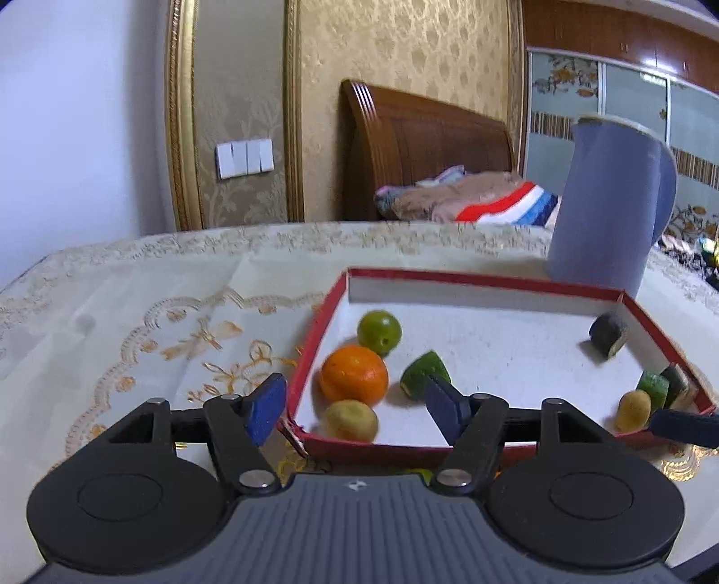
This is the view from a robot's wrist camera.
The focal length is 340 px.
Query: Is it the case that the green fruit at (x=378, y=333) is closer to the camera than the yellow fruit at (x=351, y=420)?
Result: nope
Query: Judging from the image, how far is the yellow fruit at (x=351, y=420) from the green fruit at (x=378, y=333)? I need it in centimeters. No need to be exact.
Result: 9
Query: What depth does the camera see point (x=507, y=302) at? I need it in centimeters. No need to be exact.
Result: 31
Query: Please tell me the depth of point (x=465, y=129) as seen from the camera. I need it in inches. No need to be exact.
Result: 63
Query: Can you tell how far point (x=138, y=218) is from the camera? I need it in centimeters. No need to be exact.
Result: 72
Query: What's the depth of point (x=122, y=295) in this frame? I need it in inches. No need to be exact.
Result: 13
